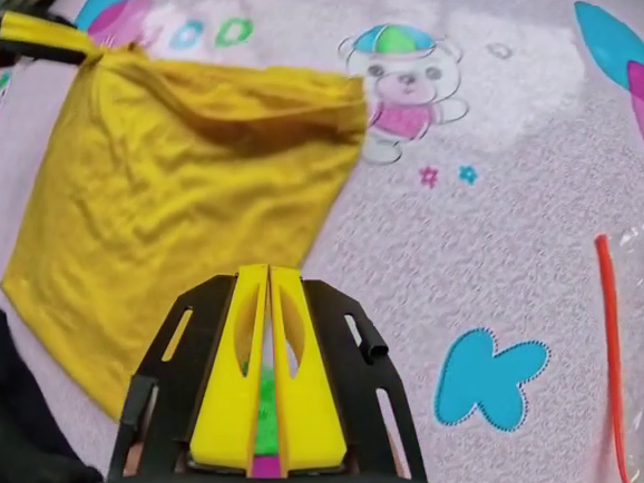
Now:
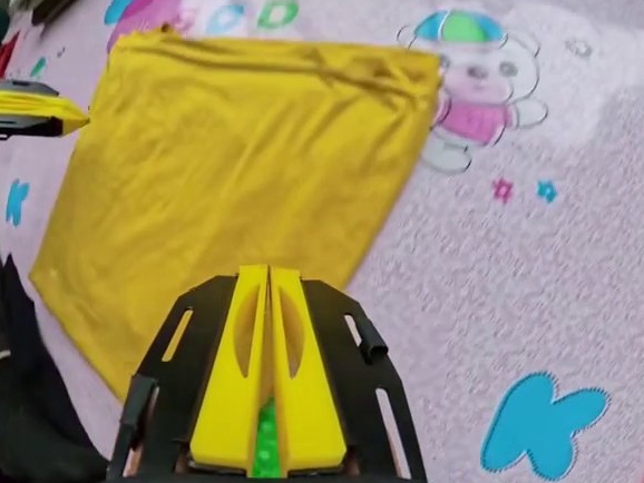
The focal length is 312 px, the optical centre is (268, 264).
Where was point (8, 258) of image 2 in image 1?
out of view
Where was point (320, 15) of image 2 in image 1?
[271, 32]
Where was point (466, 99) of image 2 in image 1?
[396, 101]
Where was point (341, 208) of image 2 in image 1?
[290, 201]
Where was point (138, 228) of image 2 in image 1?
[109, 232]
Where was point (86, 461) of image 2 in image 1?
[69, 469]
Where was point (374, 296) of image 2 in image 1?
[325, 274]
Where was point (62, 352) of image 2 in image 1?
[37, 360]
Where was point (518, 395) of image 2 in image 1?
[460, 351]
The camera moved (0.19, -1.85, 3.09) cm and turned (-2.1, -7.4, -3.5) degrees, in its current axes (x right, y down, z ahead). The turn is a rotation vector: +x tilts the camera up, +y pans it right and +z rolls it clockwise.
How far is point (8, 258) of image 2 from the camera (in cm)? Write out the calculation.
Match in image 1: out of view, so can't triangulate
Estimated depth ~ 42.4 cm
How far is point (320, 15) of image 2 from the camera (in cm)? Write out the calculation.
Match in image 1: (271, 32)
Lens distortion: too large to triangulate
Estimated depth ~ 22.7 cm
